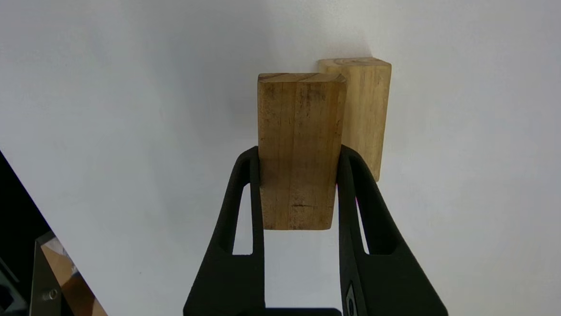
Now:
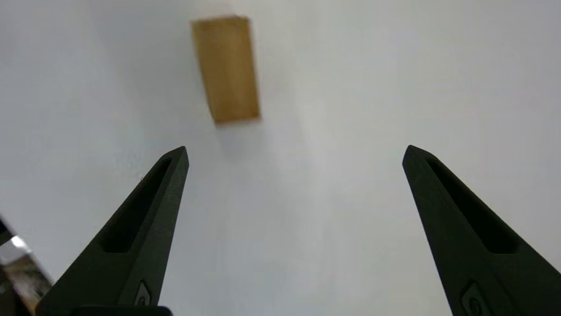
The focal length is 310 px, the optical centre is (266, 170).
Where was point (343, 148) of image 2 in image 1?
[455, 213]
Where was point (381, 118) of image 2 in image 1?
[513, 185]
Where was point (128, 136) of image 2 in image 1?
[207, 171]
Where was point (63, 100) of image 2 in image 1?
[140, 122]
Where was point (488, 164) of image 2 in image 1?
out of view
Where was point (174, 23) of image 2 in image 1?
[288, 44]
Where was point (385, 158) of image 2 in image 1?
[503, 231]
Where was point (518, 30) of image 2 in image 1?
out of view
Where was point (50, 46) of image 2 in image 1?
[134, 57]
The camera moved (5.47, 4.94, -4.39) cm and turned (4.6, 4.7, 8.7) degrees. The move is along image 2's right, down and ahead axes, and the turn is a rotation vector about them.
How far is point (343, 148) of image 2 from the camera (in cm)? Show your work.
Match in image 1: (455, 213)
Lens distortion: small
Without the rotation = (455, 213) rotated by (-4.6, -4.7, -8.7) degrees = (429, 210)
Shift in x = 429 - 343 = 86 px
Pixels from centre = 429 - 266 = 163 px
Depth = (focal length * move right - pixels from centre * move ahead) / shift = (310 * 5.47 - 163 * (-4.39)) / 86 = (1695.7 - (-715.57)) / 86 = 2411.27 / 86 = 28.0 cm
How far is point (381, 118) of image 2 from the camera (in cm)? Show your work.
Match in image 1: (513, 185)
Lens distortion: small
Without the rotation = (513, 185) rotated by (-4.6, -4.7, -8.7) degrees = (476, 175)
Shift in x = 476 - 381 = 95 px
Pixels from centre = 476 - 266 = 210 px
Depth = (focal length * move right - pixels from centre * move ahead) / shift = (310 * 5.47 - 210 * (-4.39)) / 95 = (1695.7 - (-921.9)) / 95 = 2617.6 / 95 = 27.6 cm
